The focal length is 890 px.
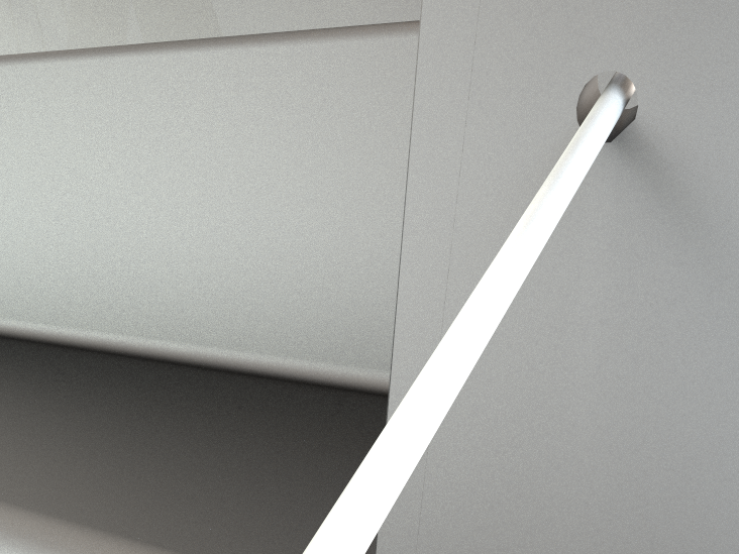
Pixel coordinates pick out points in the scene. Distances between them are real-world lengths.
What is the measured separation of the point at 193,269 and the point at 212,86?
0.09 m

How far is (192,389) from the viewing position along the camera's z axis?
349 mm

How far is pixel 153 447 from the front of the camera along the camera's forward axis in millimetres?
229

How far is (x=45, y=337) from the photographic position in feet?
1.60

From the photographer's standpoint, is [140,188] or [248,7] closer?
[140,188]

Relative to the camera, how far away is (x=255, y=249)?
0.43 m

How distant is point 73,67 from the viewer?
0.49m

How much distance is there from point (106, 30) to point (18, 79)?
324 mm

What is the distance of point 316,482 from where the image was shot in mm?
206

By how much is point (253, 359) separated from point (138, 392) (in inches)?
4.0

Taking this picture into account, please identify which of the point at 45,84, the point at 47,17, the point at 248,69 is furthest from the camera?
the point at 47,17

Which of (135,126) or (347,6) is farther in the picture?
(347,6)

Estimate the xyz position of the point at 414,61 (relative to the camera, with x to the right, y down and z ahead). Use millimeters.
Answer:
(19, -94, 394)

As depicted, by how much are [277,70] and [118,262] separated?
0.13 m

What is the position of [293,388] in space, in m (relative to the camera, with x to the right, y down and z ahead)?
(-0.03, 0.05, 0.38)

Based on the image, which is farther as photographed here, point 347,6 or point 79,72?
point 347,6

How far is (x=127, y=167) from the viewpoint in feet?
1.54

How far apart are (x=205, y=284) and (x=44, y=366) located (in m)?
0.09

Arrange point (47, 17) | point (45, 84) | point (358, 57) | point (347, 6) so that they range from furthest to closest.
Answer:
point (47, 17) > point (347, 6) > point (45, 84) > point (358, 57)

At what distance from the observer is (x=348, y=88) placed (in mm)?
409

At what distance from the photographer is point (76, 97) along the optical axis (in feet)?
1.60

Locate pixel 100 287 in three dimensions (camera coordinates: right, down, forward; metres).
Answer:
(-0.14, 0.01, 0.47)

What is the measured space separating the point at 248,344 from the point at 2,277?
0.18m
